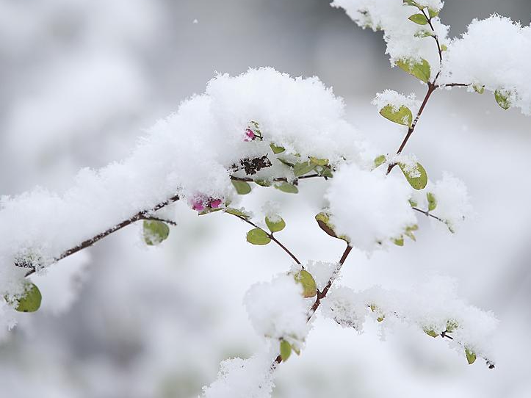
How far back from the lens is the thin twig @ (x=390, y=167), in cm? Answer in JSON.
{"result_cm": 28.2}
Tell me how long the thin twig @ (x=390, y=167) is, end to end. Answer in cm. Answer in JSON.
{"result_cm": 17.0}
